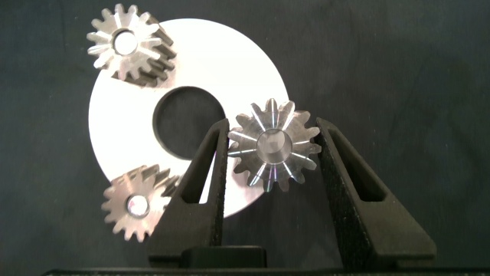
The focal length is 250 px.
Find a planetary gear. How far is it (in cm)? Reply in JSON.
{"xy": [138, 194], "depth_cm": 14.7}
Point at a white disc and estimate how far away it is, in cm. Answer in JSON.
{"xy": [223, 65], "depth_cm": 16.6}
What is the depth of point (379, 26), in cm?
16.6
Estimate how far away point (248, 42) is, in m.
0.164
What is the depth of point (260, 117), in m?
0.107
